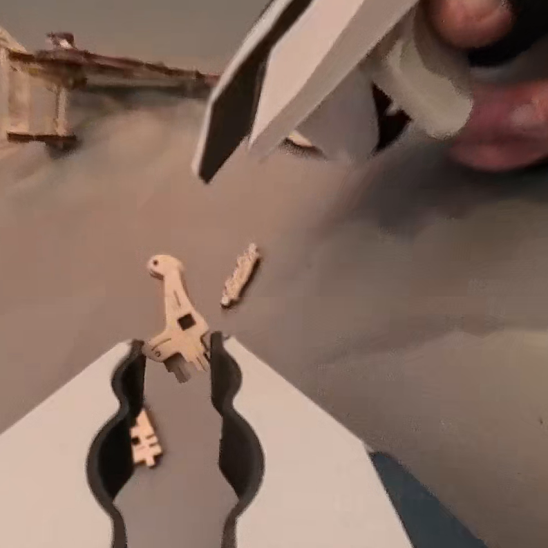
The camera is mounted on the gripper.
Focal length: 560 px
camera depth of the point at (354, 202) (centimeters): 26.9
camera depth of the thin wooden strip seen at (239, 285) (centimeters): 23.6
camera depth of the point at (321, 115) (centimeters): 21.1
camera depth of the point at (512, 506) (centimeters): 19.0
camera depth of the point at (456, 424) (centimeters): 20.7
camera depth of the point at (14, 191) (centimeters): 27.2
